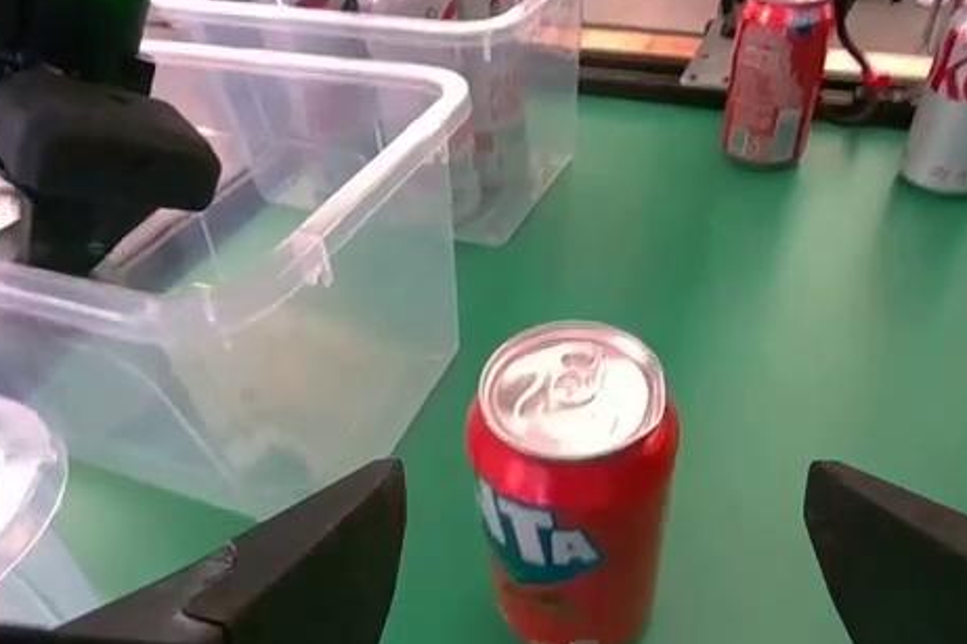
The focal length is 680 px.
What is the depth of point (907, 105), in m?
0.555
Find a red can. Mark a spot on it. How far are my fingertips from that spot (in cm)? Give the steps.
Where the fingertips would meet: pixel (610, 488), depth ≈ 11.0 cm
Red can: pixel (571, 422), depth ≈ 18.4 cm
Ahead = object depth − fingertip depth = 18.4 − 11.0 = 7.4 cm
Right of the fingertips ≈ -0.3 cm
Down from the fingertips ≈ -0.5 cm
Distance = √(ahead² + right² + down²) = √(7.4² + (-0.3)² + (-0.5)²) = 7.4 cm
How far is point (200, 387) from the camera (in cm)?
23.3
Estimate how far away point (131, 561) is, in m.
0.298
